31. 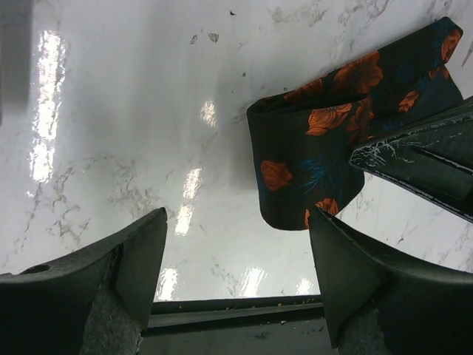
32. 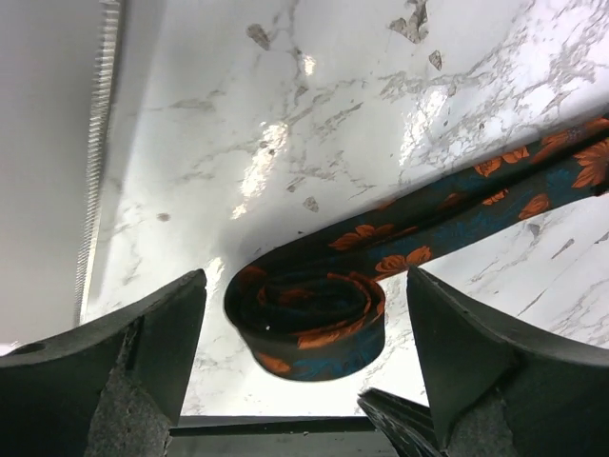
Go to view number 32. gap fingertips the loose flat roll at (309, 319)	44 mm
